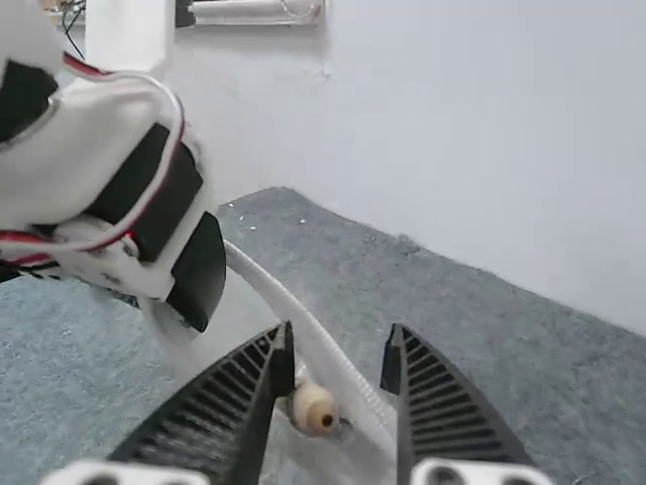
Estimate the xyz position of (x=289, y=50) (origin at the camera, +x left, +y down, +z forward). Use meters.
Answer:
(0.057, -0.252, 0.598)

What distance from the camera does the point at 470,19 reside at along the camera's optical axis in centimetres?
41.8

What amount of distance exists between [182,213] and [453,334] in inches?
12.54

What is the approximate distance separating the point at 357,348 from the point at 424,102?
0.264 metres

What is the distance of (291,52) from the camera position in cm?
59.8

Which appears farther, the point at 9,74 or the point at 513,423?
the point at 513,423

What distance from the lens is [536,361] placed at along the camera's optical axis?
36.7 centimetres

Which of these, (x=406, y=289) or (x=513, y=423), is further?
(x=406, y=289)

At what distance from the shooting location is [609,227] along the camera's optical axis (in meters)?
0.384

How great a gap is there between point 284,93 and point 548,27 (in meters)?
0.357

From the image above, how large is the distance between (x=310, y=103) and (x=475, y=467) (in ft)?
1.880

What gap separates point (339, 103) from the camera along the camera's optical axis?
1.847 feet

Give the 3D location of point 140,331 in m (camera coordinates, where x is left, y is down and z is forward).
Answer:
(0.175, 0.081, 0.417)

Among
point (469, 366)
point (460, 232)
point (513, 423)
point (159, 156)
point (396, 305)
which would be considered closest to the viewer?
point (159, 156)

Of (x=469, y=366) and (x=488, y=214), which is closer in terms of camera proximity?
(x=469, y=366)

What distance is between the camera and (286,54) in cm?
60.5

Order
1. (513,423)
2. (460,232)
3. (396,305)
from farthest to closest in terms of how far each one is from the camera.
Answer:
(460,232) > (396,305) > (513,423)

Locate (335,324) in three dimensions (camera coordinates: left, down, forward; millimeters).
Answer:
(-2, 75, 414)

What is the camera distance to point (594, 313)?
0.414 m

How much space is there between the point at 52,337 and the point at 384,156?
386 millimetres

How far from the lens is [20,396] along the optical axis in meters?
0.353

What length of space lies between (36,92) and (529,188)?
40.6 cm

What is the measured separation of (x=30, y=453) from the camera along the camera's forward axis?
1.010 ft
